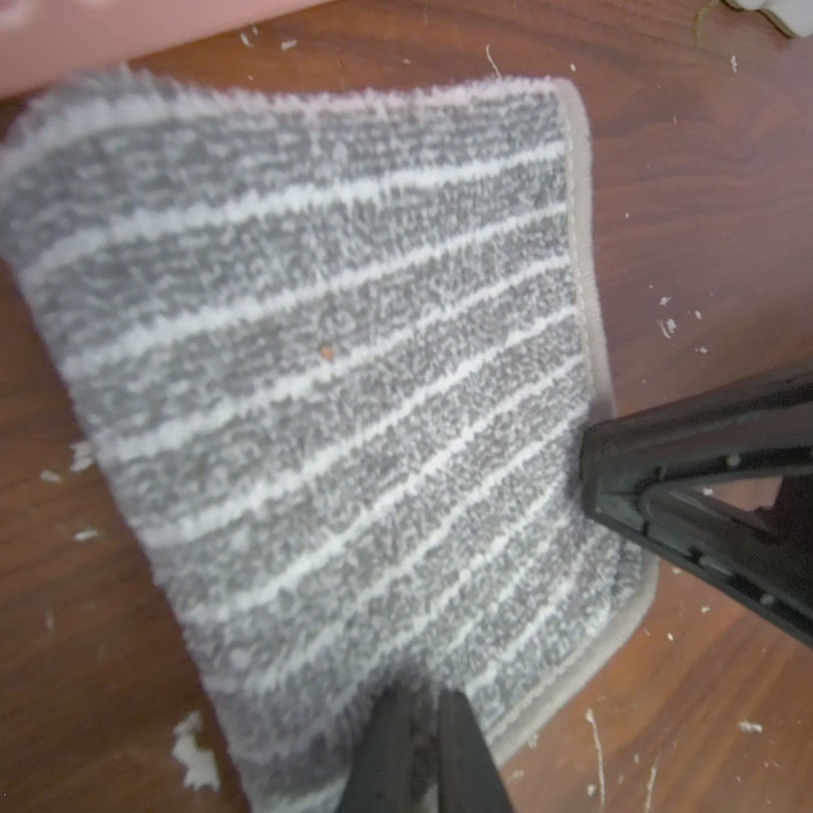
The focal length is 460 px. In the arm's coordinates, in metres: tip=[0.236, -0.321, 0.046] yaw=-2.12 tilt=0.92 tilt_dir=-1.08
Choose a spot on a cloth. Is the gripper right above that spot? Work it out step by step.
Cloth: at (307, 275)
Going straight down, the gripper lands at: (400, 671)
Offset right in the picture ≈ -0.034 m
Offset up in the picture ≈ 0.069 m
Picture right, in the arm's axes = (cos(yaw), sin(yaw)) = (cos(-2.12), sin(-2.12)) = (-0.522, -0.853)
Picture up, in the arm's axes = (-sin(yaw), cos(yaw)) = (0.853, -0.522)
Move = offset right × picture right + offset up × picture up = -0.034 × (-0.522, -0.853) + 0.069 × (0.853, -0.522) = (0.077, -0.007) m
Goal = tip + move = (0.236, -0.321) + (0.077, -0.007) = (0.313, -0.328) m
Distance to move = √(0.077² + (-0.007)²) = 0.077 m
Lined up (within 0.02 m)? 0.077 ≥ 0.02, so no
